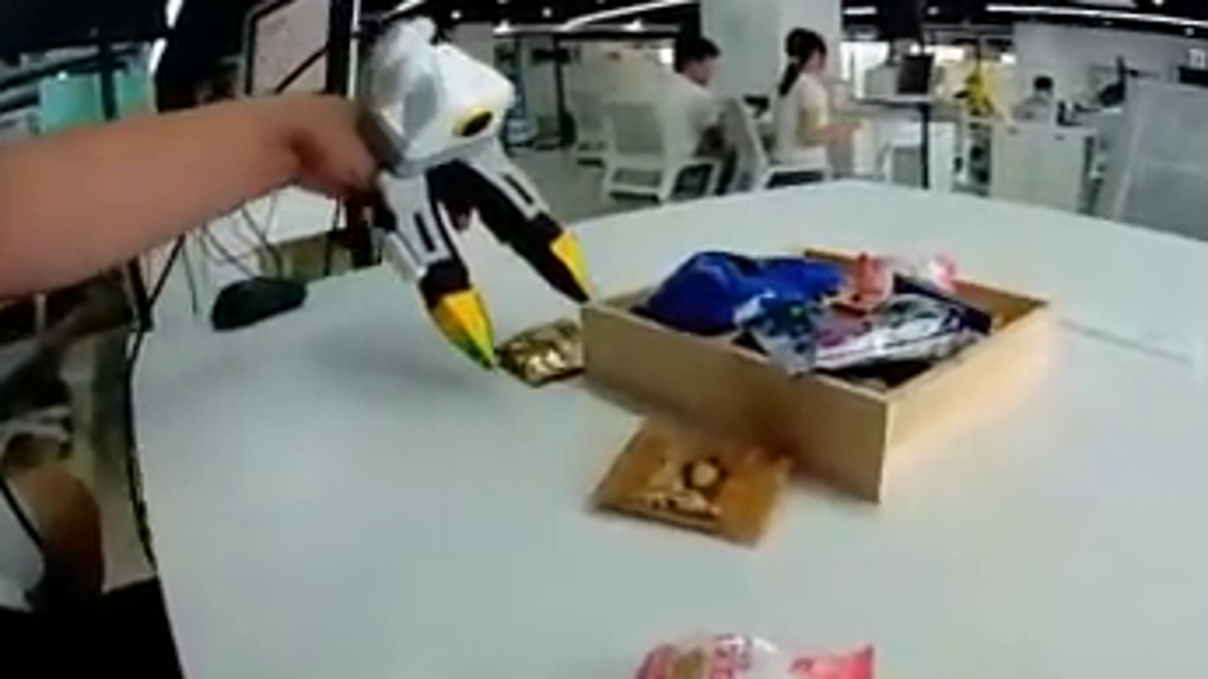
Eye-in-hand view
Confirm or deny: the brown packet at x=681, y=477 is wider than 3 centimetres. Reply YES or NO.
YES
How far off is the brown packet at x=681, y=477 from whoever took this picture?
about 30.2 centimetres
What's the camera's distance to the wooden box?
about 29.3 centimetres
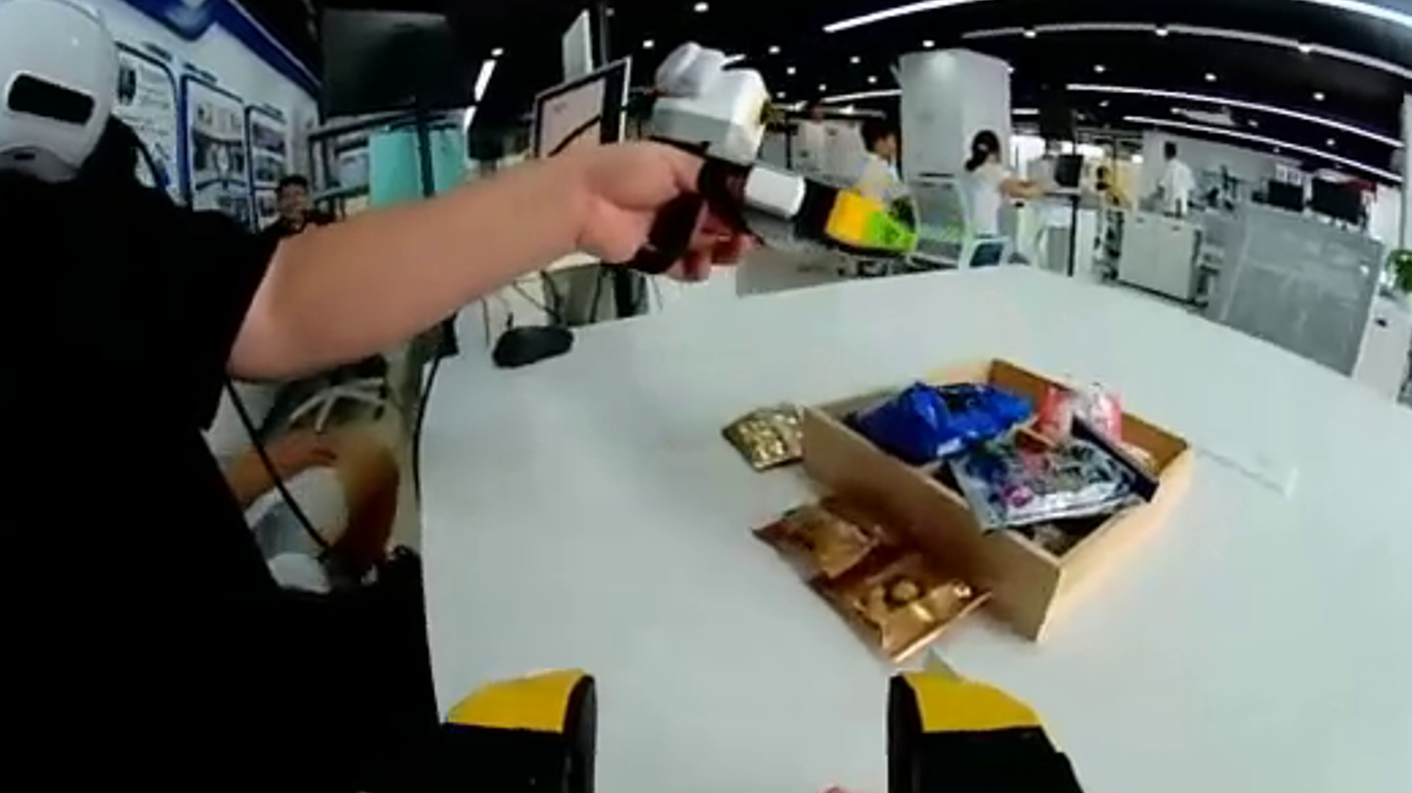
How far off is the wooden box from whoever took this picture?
about 23.3 centimetres
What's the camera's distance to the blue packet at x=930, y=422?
about 29.0 centimetres
